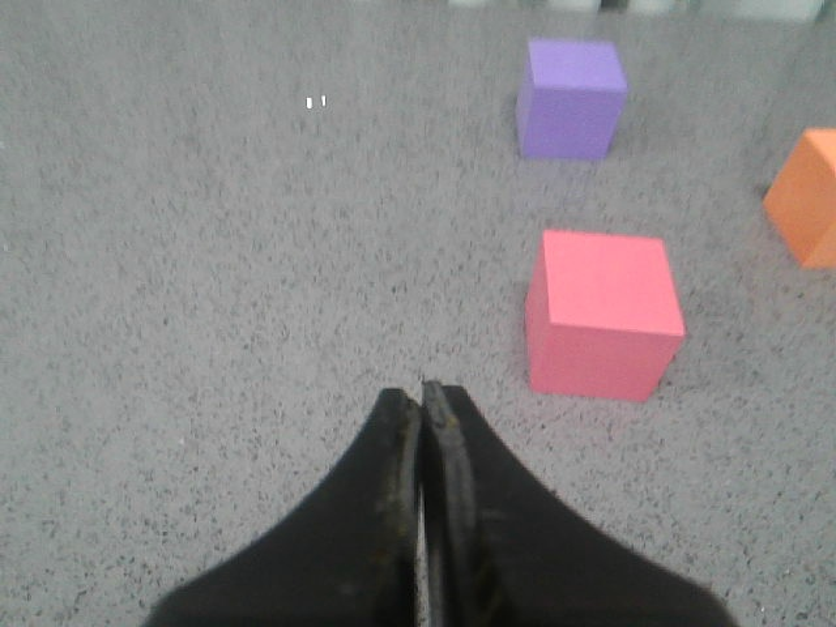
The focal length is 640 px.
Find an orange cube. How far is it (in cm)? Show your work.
Pixel: (800, 203)
Opposite edges: (799, 140), (799, 263)
Span in pixels = 263 - 140 = 123 px
Physical span: about 7.5 cm
Depth = focal length * physical span / span in pixels = 640 * 7.5 / 123 = 39.0 cm
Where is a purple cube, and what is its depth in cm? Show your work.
Pixel: (572, 92)
Opposite edges: (569, 157), (574, 41)
Span in pixels = sqrt((574 - 569)^2 + (157 - 41)^2) = 116 px
Physical span: about 7.9 cm
Depth = focal length * physical span / span in pixels = 640 * 7.9 / 116 = 43.6 cm
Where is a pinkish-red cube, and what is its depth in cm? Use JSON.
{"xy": [605, 327], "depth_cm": 28.5}
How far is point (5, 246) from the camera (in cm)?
38.5
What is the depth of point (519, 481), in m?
0.084
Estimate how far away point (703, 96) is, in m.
0.516
